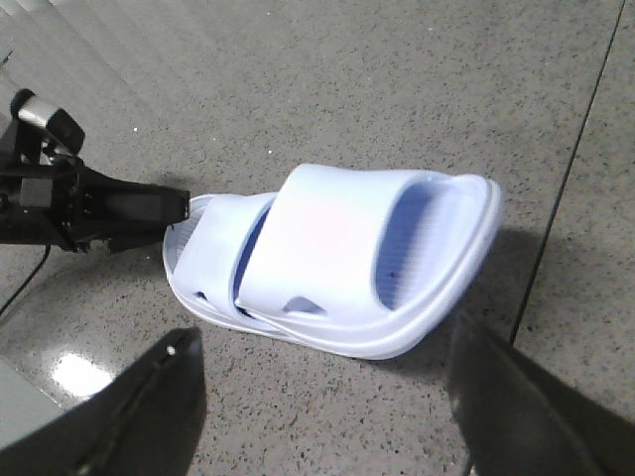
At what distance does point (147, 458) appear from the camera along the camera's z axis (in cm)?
8.4

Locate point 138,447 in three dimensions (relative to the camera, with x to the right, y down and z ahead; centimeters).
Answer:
(-2.9, 3.6, 8.0)

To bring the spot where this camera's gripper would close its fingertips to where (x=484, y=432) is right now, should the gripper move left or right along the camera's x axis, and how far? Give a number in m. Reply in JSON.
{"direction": "right", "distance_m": 0.030}

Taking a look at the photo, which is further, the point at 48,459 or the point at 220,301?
the point at 220,301

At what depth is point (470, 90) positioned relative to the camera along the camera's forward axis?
395 millimetres

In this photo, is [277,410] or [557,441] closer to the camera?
[557,441]

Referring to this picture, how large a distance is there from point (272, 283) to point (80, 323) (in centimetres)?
26.4

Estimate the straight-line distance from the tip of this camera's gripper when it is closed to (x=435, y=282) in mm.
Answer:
111

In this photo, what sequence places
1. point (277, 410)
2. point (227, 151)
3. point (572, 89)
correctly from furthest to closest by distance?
1. point (227, 151)
2. point (572, 89)
3. point (277, 410)

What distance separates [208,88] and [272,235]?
14.88 inches

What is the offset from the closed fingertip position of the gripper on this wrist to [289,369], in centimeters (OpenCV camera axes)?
(-1.9, 6.1, 20.3)

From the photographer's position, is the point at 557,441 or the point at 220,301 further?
the point at 220,301

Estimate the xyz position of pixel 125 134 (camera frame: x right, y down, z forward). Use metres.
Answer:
(-0.237, -0.116, 0.617)

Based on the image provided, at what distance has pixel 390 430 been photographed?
0.885ft

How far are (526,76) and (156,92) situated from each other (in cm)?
46.3

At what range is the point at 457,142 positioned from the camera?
14.54 inches

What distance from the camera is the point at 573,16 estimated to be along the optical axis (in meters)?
0.393

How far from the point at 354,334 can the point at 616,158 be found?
0.204 metres

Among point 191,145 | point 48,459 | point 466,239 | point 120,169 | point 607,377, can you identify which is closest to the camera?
point 48,459

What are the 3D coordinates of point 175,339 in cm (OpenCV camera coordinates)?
(-3.0, 2.4, 10.4)

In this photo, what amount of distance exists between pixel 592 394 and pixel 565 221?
0.103 meters

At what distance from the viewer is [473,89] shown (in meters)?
0.394

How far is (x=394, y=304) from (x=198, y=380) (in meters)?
0.132

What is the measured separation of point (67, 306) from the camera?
462 millimetres

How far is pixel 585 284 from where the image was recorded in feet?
0.886

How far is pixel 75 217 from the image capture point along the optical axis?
0.352m

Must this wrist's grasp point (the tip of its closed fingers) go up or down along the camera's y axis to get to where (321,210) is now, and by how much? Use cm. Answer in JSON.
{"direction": "up", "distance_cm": 4.0}
